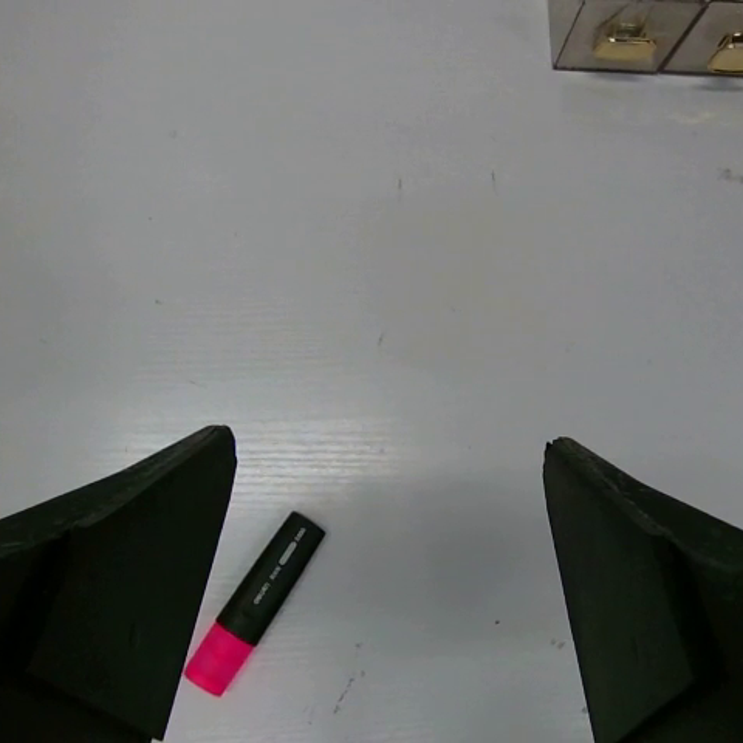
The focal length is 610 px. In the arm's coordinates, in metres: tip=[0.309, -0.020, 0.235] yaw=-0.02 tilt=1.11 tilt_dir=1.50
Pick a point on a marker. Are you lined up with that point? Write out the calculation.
Marker: at (257, 599)
Going straight down, the gripper lands at: (367, 487)
Error right in the picture ≈ -0.060 m
Error up in the picture ≈ -0.063 m
Picture right, in the arm's axes = (cos(yaw), sin(yaw)) = (cos(-0.02), sin(-0.02)) = (1.000, -0.020)
Picture up, in the arm's axes = (-sin(yaw), cos(yaw)) = (0.020, 1.000)
Move = error right × picture right + error up × picture up = -0.060 × (1.000, -0.020) + (-0.063) × (0.020, 1.000) = (-0.061, -0.062) m
Target = tip + move = (0.309, -0.020) + (-0.061, -0.062) = (0.248, -0.082) m
Distance to move = √((-0.061)² + (-0.062)²) = 0.087 m
Lined up (within 0.02 m)? 0.087 ≥ 0.02, so no
